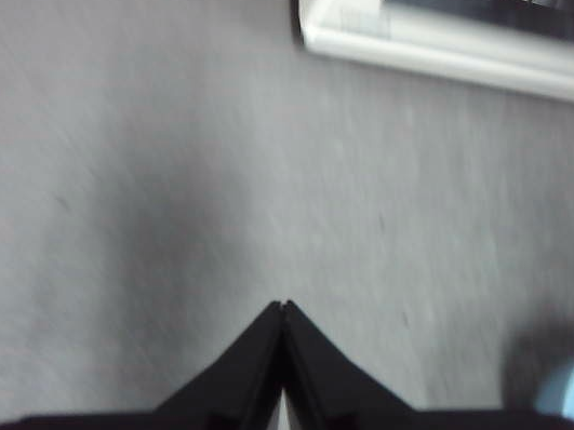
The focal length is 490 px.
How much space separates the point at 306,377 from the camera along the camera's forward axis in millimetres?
90

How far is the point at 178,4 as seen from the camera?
14.94 inches

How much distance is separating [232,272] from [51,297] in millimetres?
107

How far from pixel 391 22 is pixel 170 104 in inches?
6.66

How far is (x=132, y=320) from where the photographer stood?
0.953 ft

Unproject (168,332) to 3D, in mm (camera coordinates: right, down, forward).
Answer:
(-71, 71, 294)

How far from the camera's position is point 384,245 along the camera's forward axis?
0.358 meters

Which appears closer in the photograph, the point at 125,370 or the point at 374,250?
the point at 125,370

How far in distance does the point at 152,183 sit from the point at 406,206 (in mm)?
188

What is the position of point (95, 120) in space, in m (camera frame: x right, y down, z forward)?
(-0.128, -0.063, 0.327)

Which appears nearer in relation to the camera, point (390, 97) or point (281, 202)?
point (281, 202)

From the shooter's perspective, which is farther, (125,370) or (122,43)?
(122,43)

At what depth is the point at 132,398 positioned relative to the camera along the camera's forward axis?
276 mm

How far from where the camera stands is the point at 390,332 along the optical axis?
33.6cm

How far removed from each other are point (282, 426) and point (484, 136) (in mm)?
290

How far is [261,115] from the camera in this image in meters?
0.366

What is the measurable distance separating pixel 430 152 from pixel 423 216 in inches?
2.30

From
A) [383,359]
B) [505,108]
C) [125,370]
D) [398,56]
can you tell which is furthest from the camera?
[505,108]

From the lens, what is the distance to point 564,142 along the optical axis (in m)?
0.449

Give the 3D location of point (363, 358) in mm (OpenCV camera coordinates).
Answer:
(51, 95, 324)

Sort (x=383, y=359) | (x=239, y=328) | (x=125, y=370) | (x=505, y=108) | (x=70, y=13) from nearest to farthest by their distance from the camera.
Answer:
(x=125, y=370)
(x=239, y=328)
(x=383, y=359)
(x=70, y=13)
(x=505, y=108)

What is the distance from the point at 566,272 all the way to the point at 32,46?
43.3 centimetres

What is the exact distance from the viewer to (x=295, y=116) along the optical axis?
1.232ft
